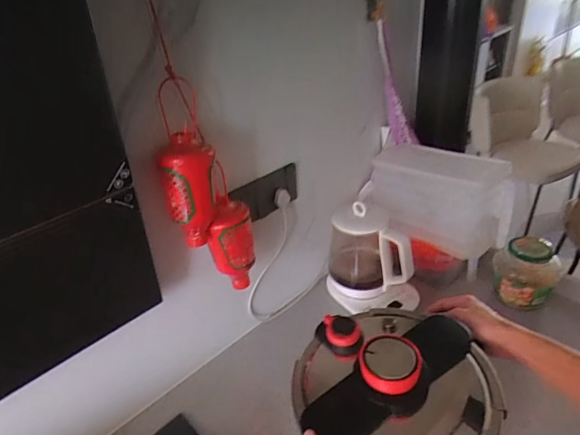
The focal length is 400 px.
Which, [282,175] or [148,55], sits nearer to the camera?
[148,55]

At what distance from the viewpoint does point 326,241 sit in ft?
3.511

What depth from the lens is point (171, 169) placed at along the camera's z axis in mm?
570

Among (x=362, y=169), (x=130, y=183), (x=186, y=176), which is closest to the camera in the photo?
(x=130, y=183)

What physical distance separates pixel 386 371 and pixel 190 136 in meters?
0.419

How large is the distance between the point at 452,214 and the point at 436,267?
0.516 ft

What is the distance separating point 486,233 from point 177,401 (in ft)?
2.440

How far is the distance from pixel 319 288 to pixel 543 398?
20.21 inches

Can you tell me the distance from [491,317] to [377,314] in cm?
16.2

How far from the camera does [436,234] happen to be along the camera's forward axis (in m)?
0.924

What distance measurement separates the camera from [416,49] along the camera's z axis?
3.631 feet

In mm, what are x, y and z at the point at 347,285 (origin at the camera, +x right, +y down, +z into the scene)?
(132, 157, 946)

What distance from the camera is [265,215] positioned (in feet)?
2.757

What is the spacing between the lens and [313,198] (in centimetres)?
96.0

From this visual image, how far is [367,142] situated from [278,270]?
41.5 centimetres

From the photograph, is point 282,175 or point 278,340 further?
point 278,340

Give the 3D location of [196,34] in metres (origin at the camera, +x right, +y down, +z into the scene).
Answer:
(-0.138, -0.268, 0.585)

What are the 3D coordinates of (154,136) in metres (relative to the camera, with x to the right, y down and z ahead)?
(-0.214, -0.128, 0.625)

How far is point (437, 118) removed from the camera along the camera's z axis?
4.706 feet

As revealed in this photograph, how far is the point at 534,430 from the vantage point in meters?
0.718

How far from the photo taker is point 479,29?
123.3cm

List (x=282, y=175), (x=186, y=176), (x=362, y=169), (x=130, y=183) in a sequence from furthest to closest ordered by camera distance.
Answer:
(x=362, y=169), (x=282, y=175), (x=186, y=176), (x=130, y=183)

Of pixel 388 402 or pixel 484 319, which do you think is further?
pixel 484 319
